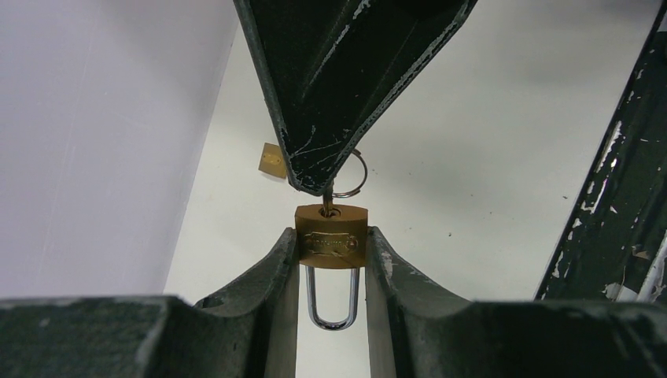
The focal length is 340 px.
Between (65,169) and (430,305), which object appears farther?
(65,169)

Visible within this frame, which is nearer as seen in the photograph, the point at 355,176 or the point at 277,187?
the point at 355,176

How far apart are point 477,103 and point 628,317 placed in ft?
1.26

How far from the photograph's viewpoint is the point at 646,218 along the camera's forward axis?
0.27 m

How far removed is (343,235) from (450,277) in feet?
0.91

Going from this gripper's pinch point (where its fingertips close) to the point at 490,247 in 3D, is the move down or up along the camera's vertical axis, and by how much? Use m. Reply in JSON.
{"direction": "down", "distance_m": 0.041}

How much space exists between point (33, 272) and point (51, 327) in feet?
2.78

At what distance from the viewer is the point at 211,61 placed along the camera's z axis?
0.76 metres

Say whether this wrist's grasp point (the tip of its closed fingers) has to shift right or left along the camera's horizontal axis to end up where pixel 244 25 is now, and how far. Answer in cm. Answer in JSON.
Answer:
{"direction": "left", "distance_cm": 2.3}

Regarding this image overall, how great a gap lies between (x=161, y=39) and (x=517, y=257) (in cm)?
73.2

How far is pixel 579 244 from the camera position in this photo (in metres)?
0.30

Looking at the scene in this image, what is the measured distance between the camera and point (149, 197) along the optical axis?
29.74 inches

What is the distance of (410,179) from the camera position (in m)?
0.42

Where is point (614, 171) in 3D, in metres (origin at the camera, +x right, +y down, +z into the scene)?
(0.239, -0.016, 0.292)

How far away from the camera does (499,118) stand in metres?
0.36

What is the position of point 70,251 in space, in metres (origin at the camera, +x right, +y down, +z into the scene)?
(-0.542, 0.124, 0.680)

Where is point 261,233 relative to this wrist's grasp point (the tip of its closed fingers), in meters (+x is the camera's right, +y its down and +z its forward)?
(-0.134, 0.058, 0.451)

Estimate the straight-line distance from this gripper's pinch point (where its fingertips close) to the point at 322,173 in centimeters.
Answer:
3.8

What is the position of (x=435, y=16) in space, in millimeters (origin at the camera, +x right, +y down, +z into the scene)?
(26, -47, 91)

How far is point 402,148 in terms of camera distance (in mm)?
434

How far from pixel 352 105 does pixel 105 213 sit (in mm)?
775

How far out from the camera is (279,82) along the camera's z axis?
99 millimetres

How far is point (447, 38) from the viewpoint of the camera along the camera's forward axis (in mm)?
91

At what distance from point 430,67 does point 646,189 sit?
0.25 metres

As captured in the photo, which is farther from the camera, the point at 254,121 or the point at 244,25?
the point at 254,121

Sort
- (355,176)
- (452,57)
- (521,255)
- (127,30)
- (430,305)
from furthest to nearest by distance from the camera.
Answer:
(127,30) → (355,176) → (452,57) → (521,255) → (430,305)

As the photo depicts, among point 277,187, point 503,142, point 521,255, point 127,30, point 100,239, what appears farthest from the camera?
point 100,239
